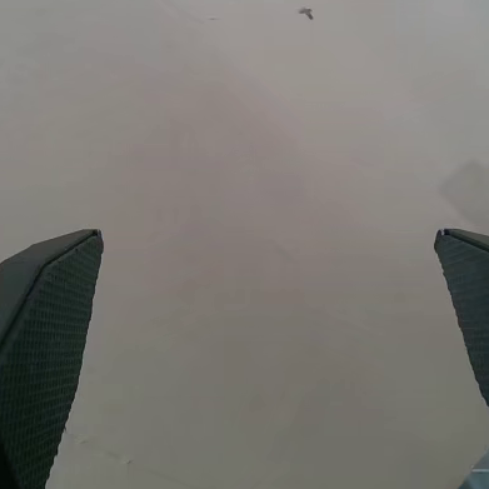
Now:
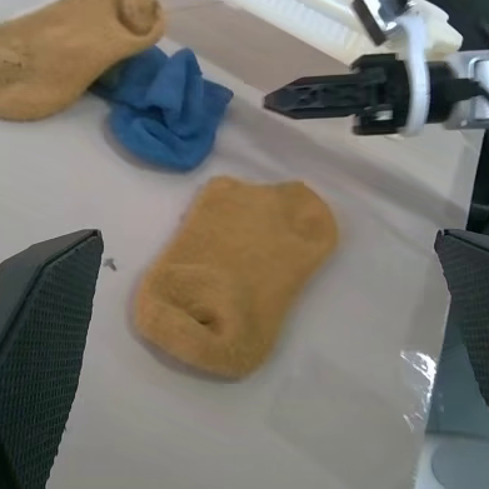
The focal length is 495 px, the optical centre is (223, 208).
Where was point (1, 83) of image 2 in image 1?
out of view
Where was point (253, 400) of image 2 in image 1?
[422, 171]
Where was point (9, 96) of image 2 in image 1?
out of view
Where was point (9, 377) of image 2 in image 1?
on the gripper
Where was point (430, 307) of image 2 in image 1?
out of view
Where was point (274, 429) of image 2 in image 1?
[439, 202]
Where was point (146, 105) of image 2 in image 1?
out of view
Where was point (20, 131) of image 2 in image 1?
out of view
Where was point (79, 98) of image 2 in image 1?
out of view
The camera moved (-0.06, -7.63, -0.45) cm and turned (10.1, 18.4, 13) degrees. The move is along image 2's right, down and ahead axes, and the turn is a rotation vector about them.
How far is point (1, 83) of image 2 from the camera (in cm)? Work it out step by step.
Match in image 1: out of view, so can't triangulate
Estimated depth: about 32.7 cm
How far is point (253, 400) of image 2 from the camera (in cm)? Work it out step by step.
Match in image 1: (422, 171)
Lens distortion: small
Corrected for the turn = (422, 171) rotated by (-10.1, -18.4, -13) degrees = (251, 235)
Shift in y = 235 - 400 = -165 px
Pixels from centre = 235 - 208 = 27 px
Depth = (focal length * move down - pixels from centre * move ahead) / shift = (495 * (-7.63) - 27 * (-0.45)) / (-165) = (-3776.85 - (-12.15)) / (-165) = -3764.7 / (-165) = 22.8 cm
